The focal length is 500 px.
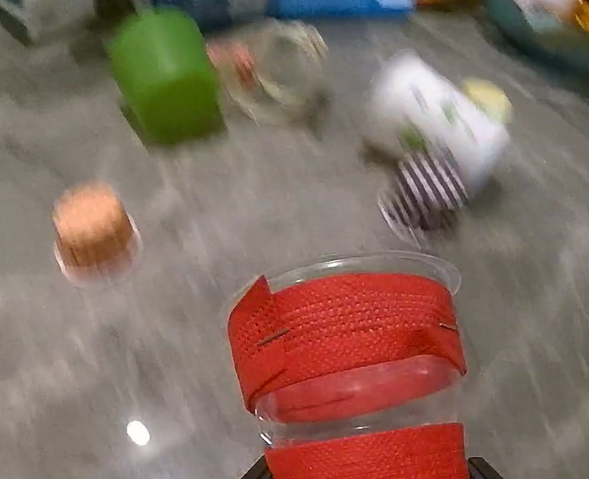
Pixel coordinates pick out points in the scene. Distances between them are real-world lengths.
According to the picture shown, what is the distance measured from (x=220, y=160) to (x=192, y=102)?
0.148 ft

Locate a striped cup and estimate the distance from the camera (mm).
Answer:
(427, 189), 277 mm

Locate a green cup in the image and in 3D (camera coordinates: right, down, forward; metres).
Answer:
(163, 74), at (-0.085, -0.108, 0.304)

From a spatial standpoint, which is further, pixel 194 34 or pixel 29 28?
pixel 29 28

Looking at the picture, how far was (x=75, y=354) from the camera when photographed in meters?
0.220

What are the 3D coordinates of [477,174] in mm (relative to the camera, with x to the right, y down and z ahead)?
(108, -43, 290)

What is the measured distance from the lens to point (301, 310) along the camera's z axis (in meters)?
0.120

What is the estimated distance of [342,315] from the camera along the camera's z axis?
11.8 cm

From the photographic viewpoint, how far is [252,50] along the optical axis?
352 mm

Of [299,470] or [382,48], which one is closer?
[299,470]

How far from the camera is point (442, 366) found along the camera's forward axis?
11.8 centimetres

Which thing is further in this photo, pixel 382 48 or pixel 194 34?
pixel 382 48

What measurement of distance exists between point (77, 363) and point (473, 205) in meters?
0.251

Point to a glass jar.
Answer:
(278, 61)

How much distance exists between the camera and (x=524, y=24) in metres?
0.471

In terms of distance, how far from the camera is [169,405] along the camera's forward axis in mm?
205

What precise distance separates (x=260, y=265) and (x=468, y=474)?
171mm

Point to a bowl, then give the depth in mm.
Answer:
(572,44), 454 mm

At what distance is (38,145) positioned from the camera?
334mm

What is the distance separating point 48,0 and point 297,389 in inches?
20.79

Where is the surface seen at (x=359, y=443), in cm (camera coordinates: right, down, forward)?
(1.4, 4.6, 10.7)
